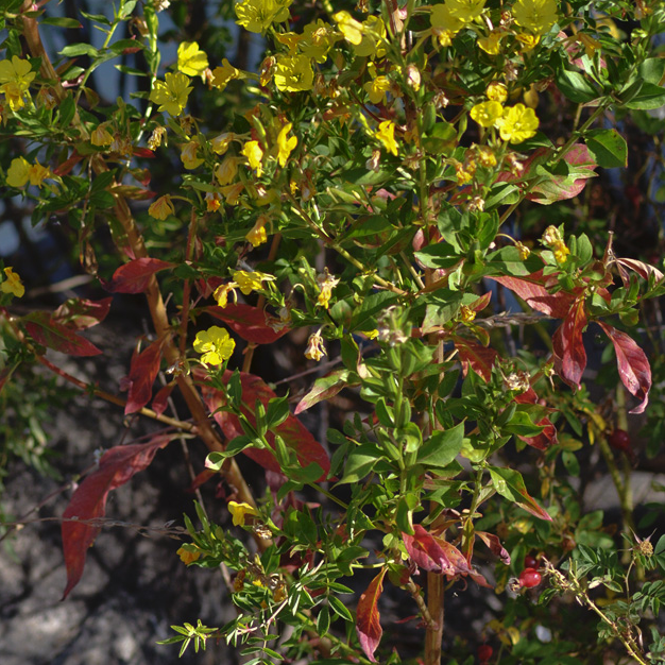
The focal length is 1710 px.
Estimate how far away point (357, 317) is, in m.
1.097
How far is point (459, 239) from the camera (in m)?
1.095
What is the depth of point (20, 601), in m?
1.717
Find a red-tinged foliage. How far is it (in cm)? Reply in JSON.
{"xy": [98, 499], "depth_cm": 123.0}
